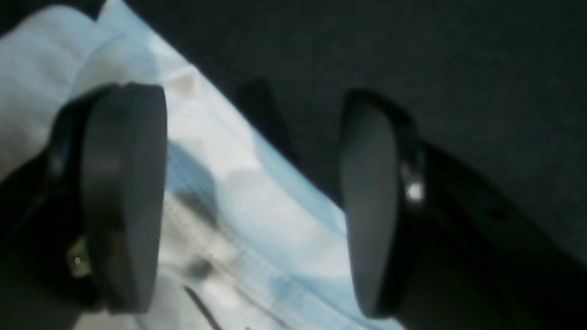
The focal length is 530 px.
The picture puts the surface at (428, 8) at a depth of 168 millimeters.
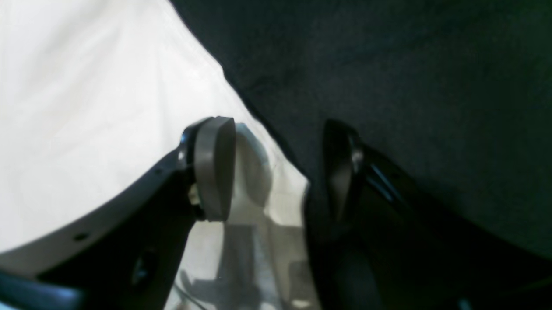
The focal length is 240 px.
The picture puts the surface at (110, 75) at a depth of 175 millimeters.
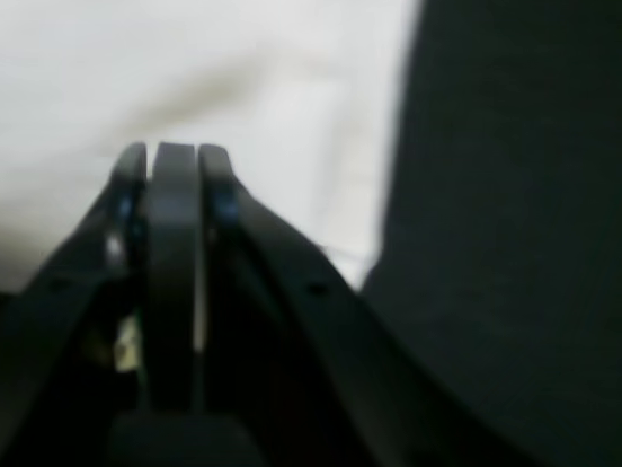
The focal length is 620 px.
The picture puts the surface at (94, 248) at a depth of 86 millimeters.
